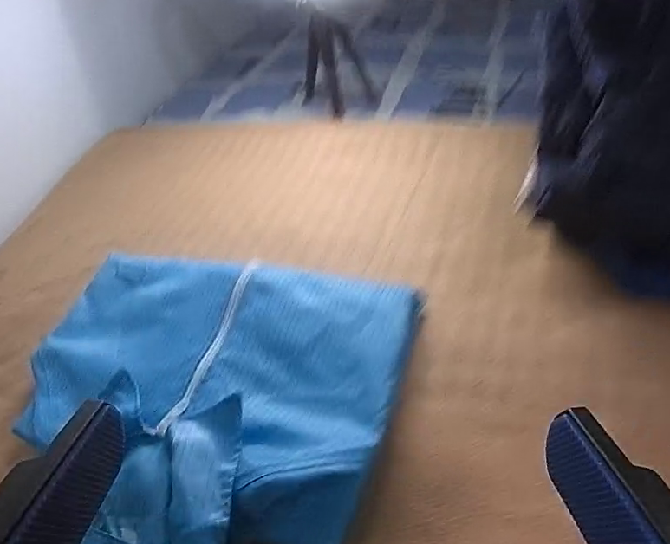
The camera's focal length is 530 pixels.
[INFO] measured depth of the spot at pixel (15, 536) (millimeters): 62
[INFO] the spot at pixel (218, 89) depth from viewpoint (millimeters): 897
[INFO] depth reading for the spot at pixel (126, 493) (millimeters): 361
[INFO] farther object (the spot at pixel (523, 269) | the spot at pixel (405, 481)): spot at pixel (523, 269)
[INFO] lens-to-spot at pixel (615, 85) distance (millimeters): 367
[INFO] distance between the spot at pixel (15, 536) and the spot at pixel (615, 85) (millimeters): 452
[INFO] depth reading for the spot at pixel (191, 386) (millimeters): 424
